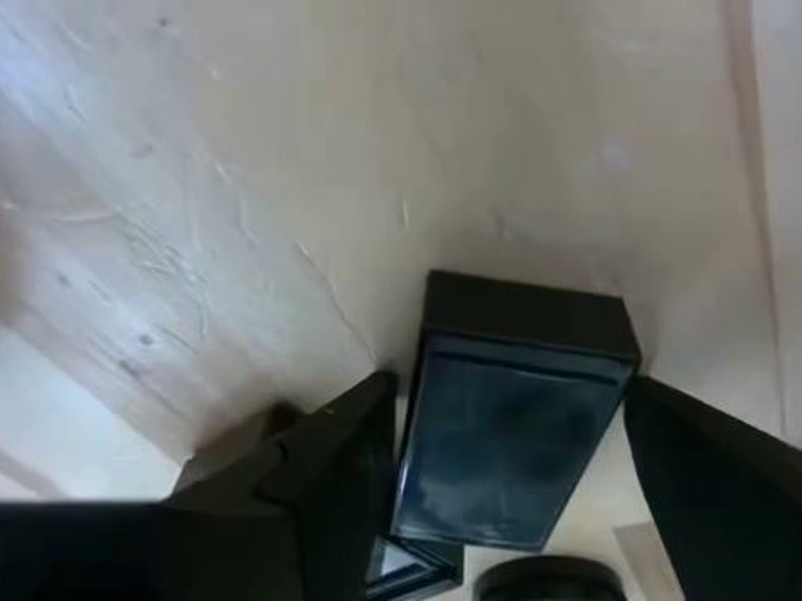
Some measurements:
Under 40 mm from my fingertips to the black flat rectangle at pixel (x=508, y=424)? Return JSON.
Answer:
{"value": true}
